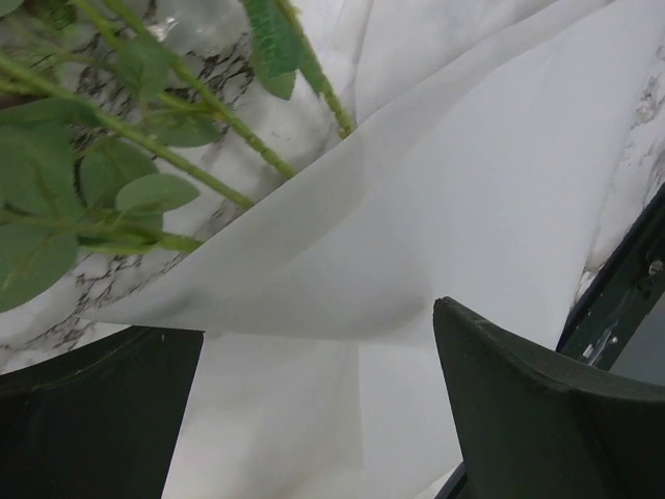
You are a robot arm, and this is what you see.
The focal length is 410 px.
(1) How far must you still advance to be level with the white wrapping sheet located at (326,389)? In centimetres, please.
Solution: The white wrapping sheet located at (326,389) lies ahead of the gripper tips, along the gripper axis, by 2.1 cm.
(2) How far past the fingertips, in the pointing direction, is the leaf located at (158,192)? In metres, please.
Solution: To be level with the leaf located at (158,192), the gripper must still advance 0.034 m.
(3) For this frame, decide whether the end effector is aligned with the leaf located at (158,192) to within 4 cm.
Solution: nope
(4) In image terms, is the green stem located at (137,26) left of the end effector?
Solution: yep
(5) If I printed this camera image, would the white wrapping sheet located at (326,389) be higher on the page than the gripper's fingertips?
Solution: Nope.
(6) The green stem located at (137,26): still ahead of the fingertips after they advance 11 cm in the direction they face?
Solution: nope
